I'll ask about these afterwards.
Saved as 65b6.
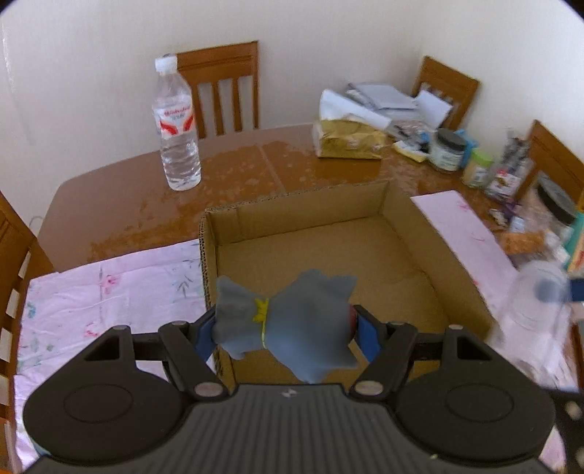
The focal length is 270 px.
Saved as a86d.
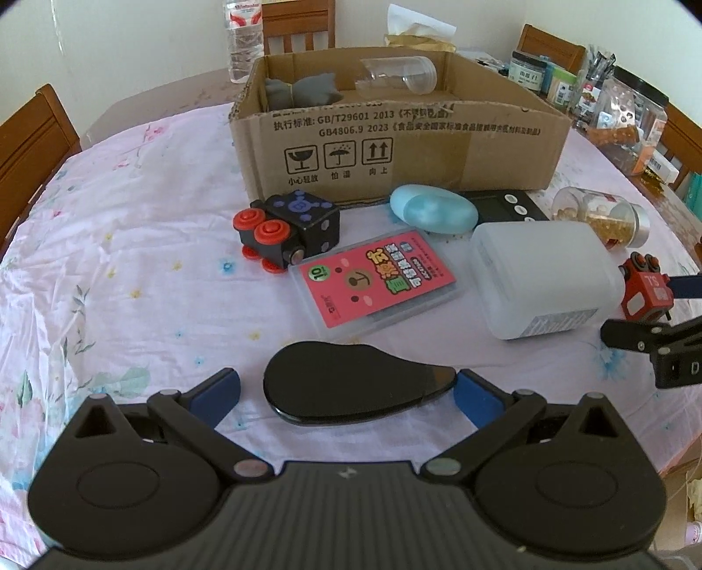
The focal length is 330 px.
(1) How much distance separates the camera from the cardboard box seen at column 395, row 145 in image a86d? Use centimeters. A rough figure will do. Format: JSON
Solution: {"result_cm": 19}
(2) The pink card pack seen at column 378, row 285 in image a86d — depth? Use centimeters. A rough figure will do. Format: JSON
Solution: {"result_cm": 17}
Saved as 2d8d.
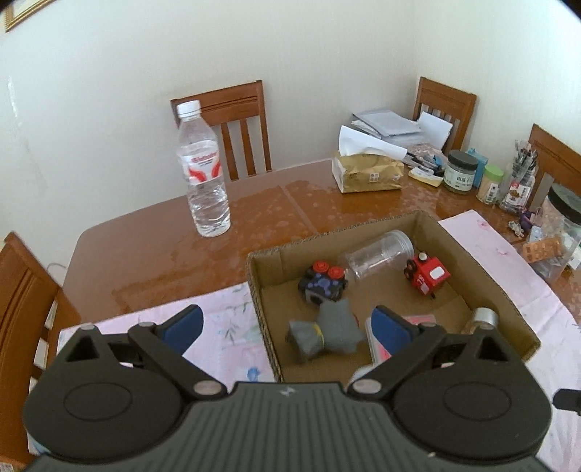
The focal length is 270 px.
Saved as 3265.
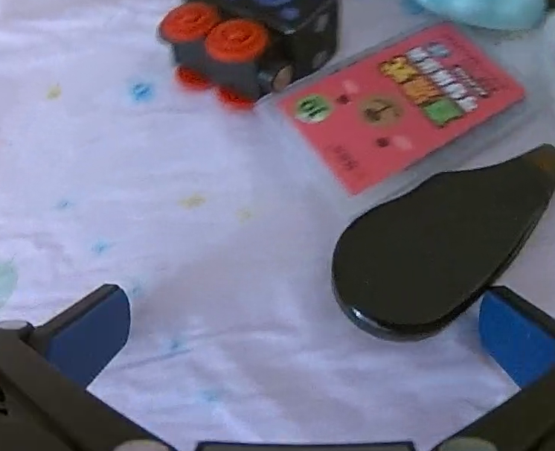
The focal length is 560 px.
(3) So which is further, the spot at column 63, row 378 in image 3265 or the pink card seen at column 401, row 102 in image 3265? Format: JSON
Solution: {"result": "pink card seen at column 401, row 102 in image 3265"}
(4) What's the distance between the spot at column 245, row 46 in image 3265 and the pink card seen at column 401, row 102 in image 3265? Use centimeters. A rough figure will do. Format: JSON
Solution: {"result_cm": 5}
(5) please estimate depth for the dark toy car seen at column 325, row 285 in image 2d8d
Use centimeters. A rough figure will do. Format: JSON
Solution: {"result_cm": 30}
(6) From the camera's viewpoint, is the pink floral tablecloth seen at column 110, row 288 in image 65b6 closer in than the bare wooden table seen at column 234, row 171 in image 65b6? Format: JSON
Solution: {"result": true}
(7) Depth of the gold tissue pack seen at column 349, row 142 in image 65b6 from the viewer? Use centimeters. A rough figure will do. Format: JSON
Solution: {"result_cm": 47}
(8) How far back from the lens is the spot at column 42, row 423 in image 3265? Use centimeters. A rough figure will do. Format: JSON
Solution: {"result_cm": 7}
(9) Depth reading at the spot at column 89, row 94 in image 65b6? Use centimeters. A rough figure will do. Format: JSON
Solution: {"result_cm": 77}
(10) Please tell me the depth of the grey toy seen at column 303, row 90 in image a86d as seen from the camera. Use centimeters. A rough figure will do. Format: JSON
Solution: {"result_cm": 26}
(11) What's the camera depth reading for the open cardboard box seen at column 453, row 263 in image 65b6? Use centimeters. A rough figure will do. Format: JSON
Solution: {"result_cm": 25}
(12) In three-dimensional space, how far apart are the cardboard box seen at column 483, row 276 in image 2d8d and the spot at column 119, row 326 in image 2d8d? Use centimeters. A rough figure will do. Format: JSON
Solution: {"result_cm": 47}
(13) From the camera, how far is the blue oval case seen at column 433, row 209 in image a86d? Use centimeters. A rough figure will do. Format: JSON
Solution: {"result_cm": 19}
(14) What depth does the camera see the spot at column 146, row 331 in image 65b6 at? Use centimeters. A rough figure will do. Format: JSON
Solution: {"result_cm": 26}
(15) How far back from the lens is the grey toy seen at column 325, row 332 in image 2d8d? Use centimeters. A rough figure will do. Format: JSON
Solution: {"result_cm": 25}
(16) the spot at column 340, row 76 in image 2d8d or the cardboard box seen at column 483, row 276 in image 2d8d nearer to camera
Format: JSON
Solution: {"result": "cardboard box seen at column 483, row 276 in image 2d8d"}
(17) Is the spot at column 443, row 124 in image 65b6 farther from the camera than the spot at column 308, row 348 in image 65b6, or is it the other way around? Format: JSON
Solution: {"result": "spot at column 443, row 124 in image 65b6"}
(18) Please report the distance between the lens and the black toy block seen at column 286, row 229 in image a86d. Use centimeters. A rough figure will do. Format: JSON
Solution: {"result_cm": 17}
